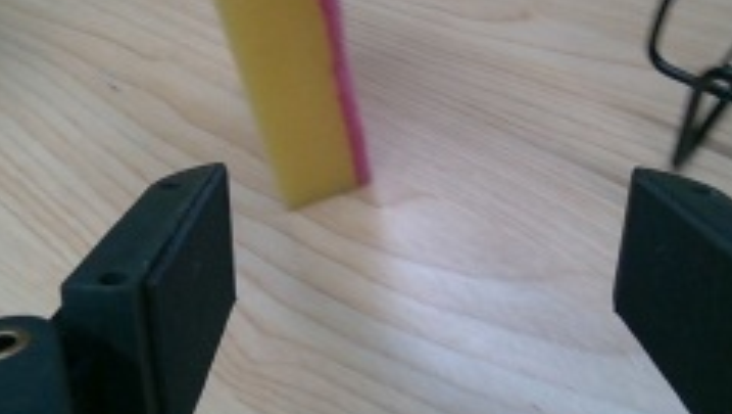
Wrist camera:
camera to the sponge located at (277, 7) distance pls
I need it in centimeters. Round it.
The sponge located at (277, 7) sits 16 centimeters from the camera.
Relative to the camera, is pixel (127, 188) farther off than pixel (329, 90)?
Yes.
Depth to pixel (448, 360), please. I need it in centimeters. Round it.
The estimated depth of pixel (448, 360) from the camera is 18 centimeters.
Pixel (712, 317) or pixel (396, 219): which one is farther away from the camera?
Of pixel (712, 317) and pixel (396, 219), the one farther from the camera is pixel (396, 219).
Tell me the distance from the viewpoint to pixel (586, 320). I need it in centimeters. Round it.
As far as I can tell, pixel (586, 320) is 18 centimeters from the camera.
